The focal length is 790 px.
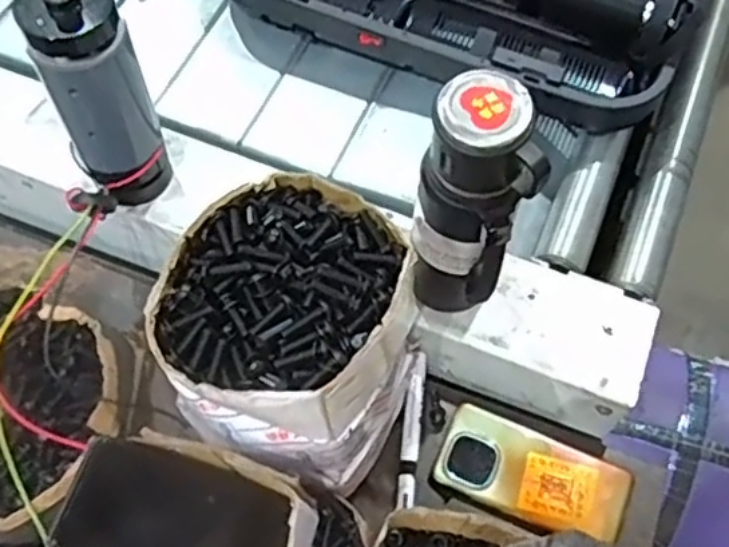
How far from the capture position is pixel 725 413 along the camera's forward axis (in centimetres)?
106.7

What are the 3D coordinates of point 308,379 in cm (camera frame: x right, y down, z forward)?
(-3.3, 6.2, 46.8)

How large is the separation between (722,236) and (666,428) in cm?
62.5

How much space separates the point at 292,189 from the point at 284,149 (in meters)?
0.258

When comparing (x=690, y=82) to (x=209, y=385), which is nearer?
(x=209, y=385)

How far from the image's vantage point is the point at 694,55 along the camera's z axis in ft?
2.660

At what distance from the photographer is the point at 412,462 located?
0.686m

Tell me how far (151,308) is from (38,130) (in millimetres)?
377

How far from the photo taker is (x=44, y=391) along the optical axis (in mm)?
669

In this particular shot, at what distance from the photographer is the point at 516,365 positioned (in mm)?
676

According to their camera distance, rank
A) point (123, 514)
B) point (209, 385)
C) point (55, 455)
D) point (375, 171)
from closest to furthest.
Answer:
point (209, 385), point (123, 514), point (55, 455), point (375, 171)

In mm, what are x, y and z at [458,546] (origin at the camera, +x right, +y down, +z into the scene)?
(77, 226, 649)

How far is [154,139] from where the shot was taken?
70.4 centimetres

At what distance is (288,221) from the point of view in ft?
1.694

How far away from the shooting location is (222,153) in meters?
0.769

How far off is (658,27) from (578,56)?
0.082m

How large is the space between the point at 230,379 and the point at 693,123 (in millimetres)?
564

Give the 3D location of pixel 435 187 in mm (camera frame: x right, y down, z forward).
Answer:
(50, -60, 550)

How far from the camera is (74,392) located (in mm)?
669

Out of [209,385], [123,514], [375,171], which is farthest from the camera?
[375,171]

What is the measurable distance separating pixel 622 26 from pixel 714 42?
0.412 feet

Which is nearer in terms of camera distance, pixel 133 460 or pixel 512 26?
pixel 133 460

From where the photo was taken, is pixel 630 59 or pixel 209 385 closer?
pixel 209 385
